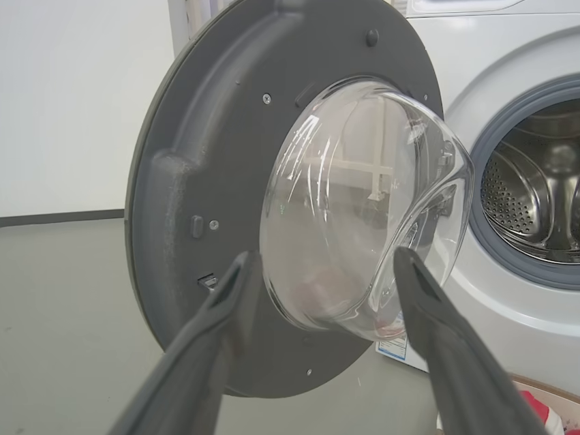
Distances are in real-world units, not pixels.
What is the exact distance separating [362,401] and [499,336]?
0.943ft

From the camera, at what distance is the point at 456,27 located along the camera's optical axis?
18.15 inches

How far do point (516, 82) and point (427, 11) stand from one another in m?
0.183

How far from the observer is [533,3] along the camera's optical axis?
38.7 cm

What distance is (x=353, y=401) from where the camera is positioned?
24.07 inches

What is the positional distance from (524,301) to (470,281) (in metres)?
0.094

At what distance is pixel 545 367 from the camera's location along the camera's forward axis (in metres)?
0.518

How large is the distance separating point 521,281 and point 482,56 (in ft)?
1.224

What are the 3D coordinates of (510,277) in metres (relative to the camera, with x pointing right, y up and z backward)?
(0.383, -0.104, -0.521)

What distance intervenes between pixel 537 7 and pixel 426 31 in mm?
154

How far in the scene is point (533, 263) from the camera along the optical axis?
0.496 meters

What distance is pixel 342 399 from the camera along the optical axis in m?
0.615

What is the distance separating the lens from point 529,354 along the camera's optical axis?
0.533 m

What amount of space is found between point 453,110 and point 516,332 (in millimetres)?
411

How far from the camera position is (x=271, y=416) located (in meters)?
0.589

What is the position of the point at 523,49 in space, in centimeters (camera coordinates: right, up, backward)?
(32.2, 23.6, -41.3)

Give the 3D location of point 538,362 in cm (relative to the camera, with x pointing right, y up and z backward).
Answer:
(44.7, -26.3, -52.4)

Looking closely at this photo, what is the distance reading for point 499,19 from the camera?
419mm
